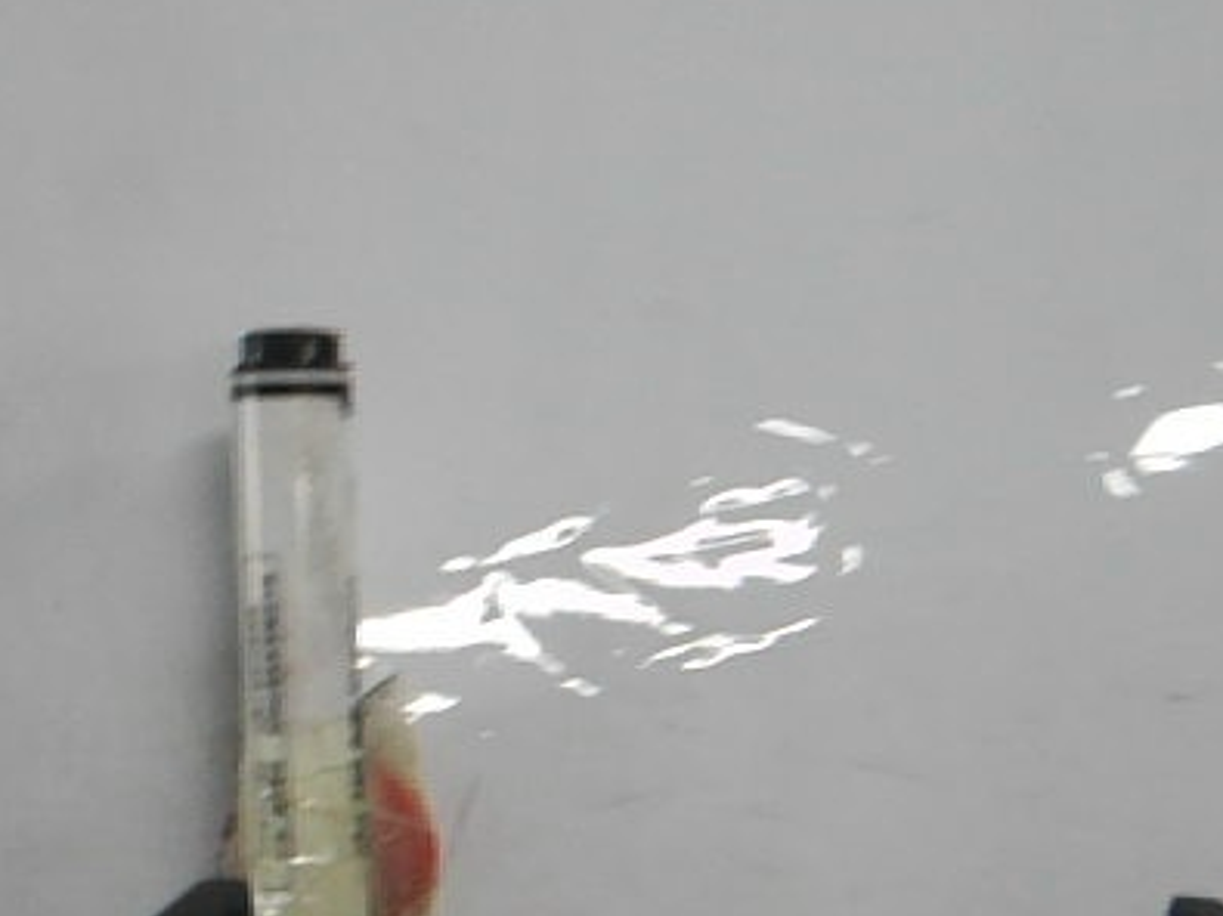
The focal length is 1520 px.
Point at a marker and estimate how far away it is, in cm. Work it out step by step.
Pixel: (298, 818)
Edges: (236, 840), (366, 833)
Apparent span = √((366 - 236)² + (840 - 833)²) = 130 px
Real span ≈ 1.7 cm
Depth = focal length × real span / apparent span = 1520 × 1.7 / 130 = 19.9 cm
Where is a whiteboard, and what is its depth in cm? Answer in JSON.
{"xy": [967, 348], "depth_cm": 24.7}
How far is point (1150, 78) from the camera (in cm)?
25.1
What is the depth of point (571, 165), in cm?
22.4
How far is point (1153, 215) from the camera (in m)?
0.254
